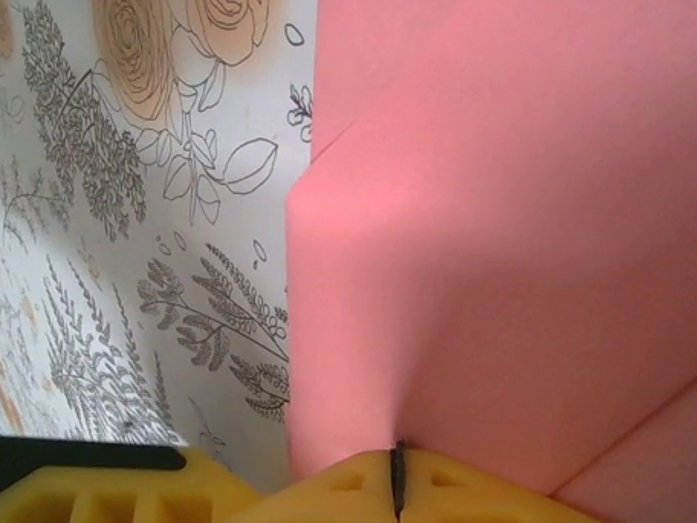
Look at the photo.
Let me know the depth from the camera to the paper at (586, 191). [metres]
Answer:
Roughly 0.058 metres from the viewpoint.
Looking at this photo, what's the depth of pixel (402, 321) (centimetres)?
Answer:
Somewhere near 8.4 centimetres.
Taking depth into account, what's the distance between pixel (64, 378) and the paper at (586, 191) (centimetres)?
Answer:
Approximately 27.3 centimetres.
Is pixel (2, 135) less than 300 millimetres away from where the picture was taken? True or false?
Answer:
True.
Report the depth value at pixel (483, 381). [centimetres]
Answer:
Around 7.6 centimetres.
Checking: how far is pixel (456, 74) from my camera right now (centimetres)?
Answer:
It's 6.6 centimetres away.
